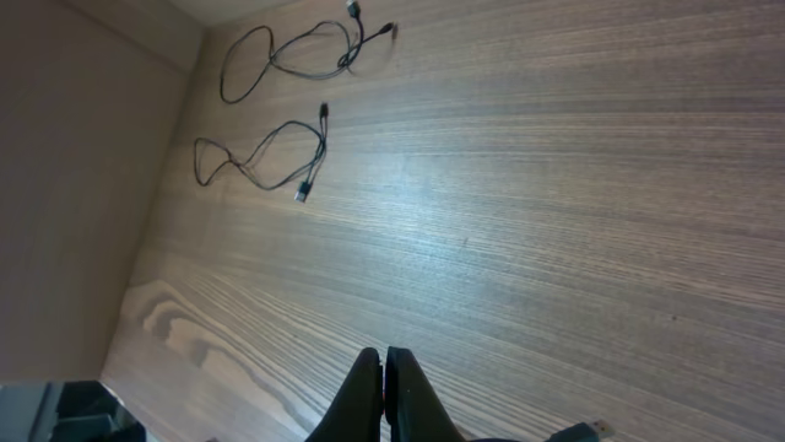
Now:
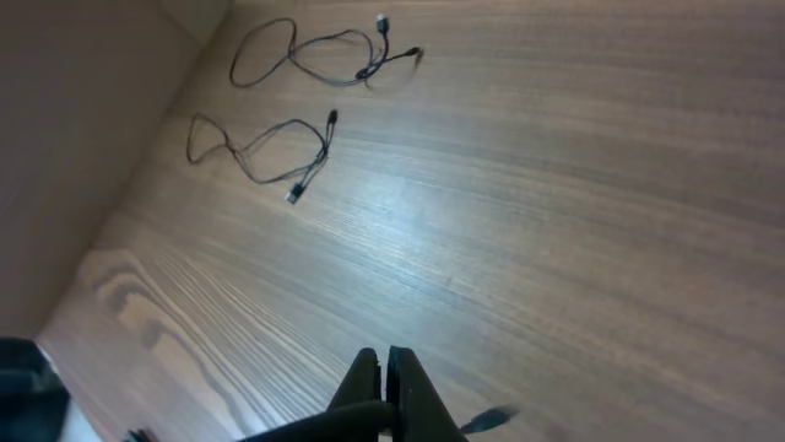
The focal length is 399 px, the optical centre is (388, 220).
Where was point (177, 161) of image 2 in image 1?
[188, 187]
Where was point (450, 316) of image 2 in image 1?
[473, 275]
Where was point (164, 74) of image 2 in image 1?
[160, 107]
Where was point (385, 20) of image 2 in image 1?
[355, 4]
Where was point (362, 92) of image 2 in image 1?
[347, 79]
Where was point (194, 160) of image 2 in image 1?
[204, 182]
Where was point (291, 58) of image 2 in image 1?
[273, 63]
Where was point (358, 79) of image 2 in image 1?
[341, 67]
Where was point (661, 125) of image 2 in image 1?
[648, 39]
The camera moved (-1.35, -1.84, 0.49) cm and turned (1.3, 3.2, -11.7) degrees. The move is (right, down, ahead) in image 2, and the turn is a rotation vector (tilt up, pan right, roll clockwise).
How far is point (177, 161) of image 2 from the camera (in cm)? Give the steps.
In image 1: (188, 187)
Lens distortion: small
Corrected for the turn = (188, 187) rotated by (-1.3, -3.2, 11.7) degrees = (170, 152)
Parallax in y = 152 − 161 = -9 px, too small to triangulate
Depth ≈ 74.9 cm
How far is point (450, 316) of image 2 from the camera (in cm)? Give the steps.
In image 1: (473, 275)
Lens distortion: small
Corrected for the turn = (473, 275) rotated by (-1.3, -3.2, 11.7) degrees = (437, 297)
Parallax in y = 297 − 316 = -19 px
Pixels from centre = 297 − 220 = 77 px
Depth = (focal length × move down − pixels from centre × move ahead) ÷ parallax = (399 × (-1.84) − 77 × 0.49) ÷ (-19) = (-734.16 − 37.73) ÷ (-19) = -771.89 ÷ (-19) = 40.6 cm
